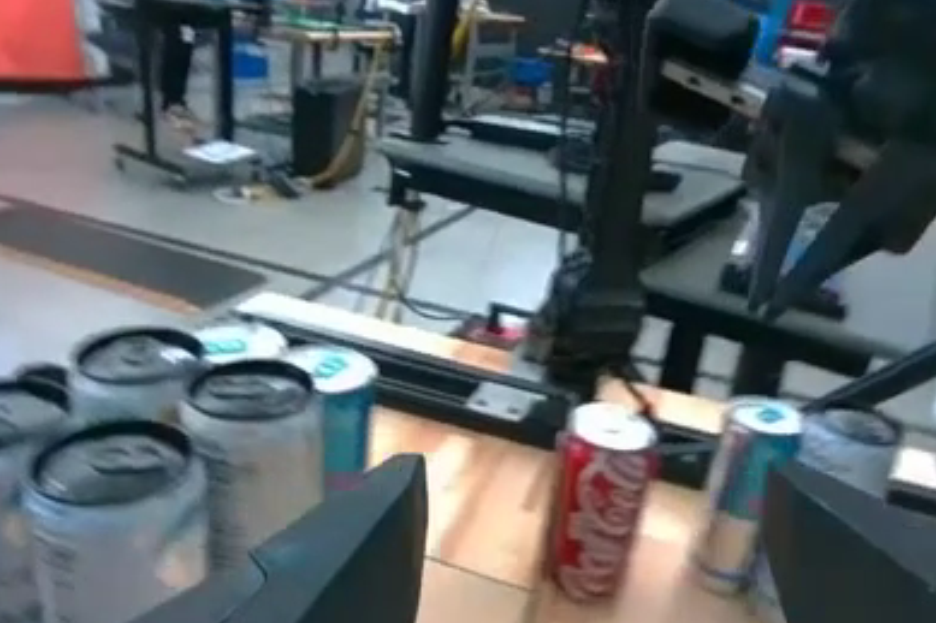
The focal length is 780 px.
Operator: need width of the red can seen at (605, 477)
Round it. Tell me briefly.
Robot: Somewhere near 5 centimeters.
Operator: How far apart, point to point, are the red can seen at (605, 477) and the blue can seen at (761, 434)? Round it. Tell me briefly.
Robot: It's about 11 centimeters.
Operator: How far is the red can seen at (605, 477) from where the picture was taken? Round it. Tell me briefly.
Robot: I'd say 48 centimeters.
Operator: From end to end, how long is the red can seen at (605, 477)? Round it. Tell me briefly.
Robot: I'd say 13 centimeters.
